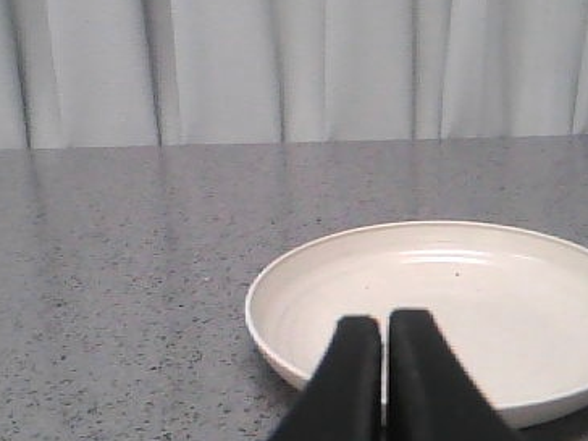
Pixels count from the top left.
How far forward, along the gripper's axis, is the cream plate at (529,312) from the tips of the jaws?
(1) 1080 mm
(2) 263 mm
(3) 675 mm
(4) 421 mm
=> (2) 263 mm
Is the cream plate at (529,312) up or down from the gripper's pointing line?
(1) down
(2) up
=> (1) down
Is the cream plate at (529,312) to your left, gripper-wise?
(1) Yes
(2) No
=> (2) No
